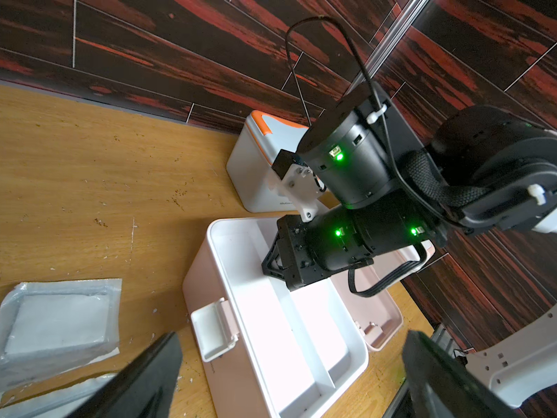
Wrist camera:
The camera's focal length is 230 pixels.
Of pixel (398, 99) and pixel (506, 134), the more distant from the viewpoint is pixel (398, 99).
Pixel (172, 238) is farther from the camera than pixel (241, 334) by 16.7 cm.
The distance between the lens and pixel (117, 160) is 42.6 cm.
